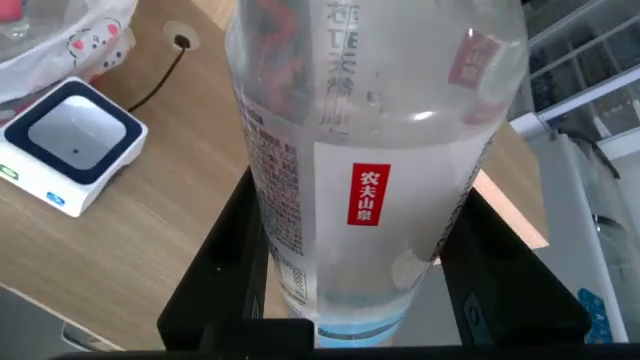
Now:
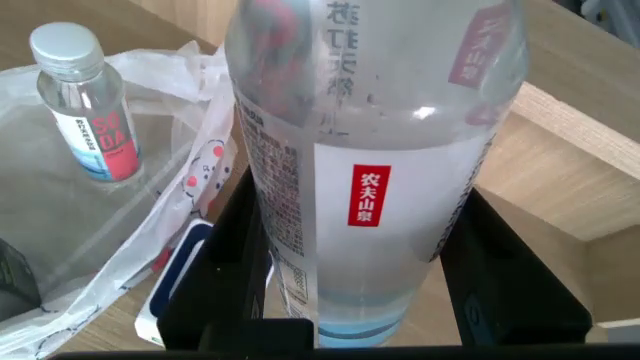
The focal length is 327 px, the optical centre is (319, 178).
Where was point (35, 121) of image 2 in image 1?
out of view
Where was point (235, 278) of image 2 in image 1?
on the gripper
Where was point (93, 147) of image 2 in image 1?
out of view
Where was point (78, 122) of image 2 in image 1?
out of view
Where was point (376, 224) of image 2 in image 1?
on the gripper
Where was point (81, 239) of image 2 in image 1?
out of view
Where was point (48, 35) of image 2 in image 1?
out of view
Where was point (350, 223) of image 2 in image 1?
on the gripper
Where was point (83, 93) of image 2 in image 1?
out of view
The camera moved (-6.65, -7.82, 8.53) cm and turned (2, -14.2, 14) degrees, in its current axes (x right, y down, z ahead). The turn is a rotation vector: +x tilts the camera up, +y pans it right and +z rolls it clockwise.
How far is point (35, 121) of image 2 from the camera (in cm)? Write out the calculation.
Match in image 1: out of view, so can't triangulate
Depth ~ 36.0 cm
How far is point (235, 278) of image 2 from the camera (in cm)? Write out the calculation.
Match in image 1: it moves with the camera, so can't triangulate
Depth ~ 7.6 cm
